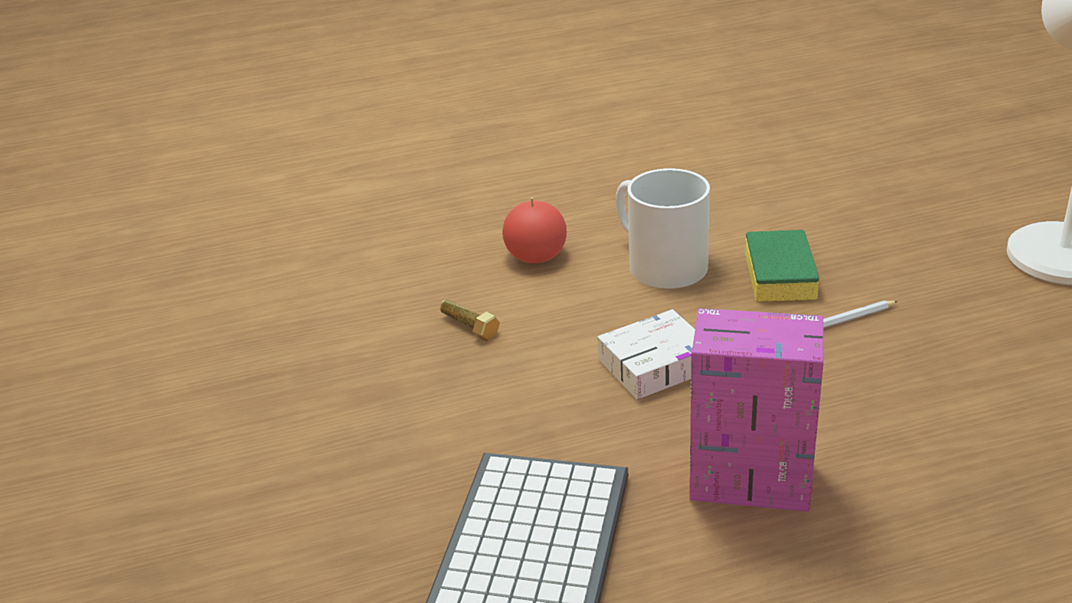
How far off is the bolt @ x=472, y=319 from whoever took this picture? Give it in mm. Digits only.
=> 1156
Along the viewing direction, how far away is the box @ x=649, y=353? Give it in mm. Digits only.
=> 1067
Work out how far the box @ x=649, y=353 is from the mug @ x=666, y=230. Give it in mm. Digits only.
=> 164
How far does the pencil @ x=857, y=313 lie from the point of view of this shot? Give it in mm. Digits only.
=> 1135
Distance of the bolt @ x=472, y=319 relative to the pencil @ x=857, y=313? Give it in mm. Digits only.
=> 395
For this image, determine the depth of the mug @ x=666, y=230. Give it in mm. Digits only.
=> 1169
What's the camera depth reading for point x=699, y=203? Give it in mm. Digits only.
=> 1163
